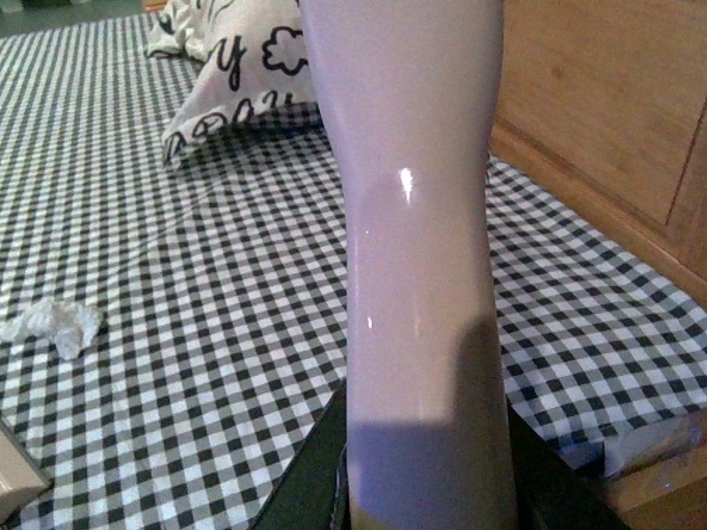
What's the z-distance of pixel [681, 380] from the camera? Somewhere near 40.0 cm.
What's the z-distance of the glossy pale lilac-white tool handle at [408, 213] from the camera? Somewhere near 8.5 cm.
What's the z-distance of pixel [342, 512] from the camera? Somewhere near 7.1 cm.
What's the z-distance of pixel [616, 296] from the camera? Somewhere near 46.6 cm.
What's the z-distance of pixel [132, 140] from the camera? Somewhere near 82.0 cm.
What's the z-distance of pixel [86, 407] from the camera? Somewhere near 42.9 cm.
